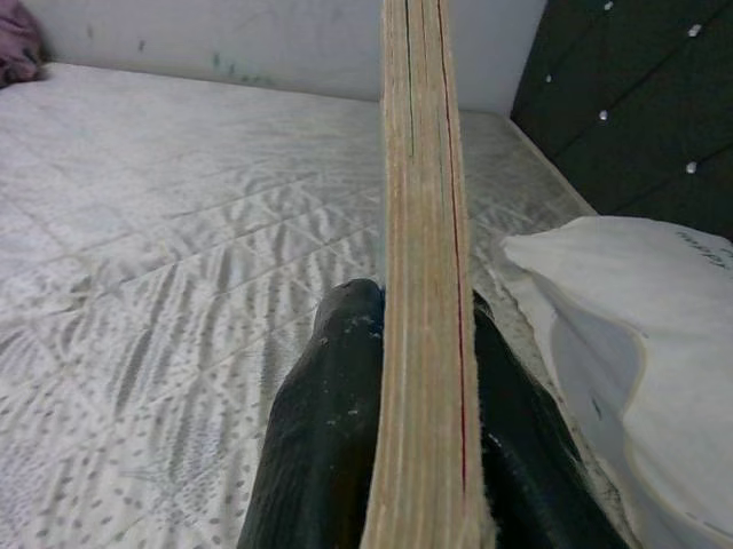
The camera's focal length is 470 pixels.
Measured from the camera, is pixel (234, 416) farther than pixel (212, 517)? Format: JSON -> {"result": true}
What distance is pixel (46, 419) from the camera at (cm)? Format: JSON -> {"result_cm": 43.5}
Find the depth of pixel (4, 472). In cm, please. Format: JSON -> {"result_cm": 39.4}
how far away is pixel (388, 363) from the camera in this shot
In cm, please. Format: JSON -> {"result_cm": 6.6}
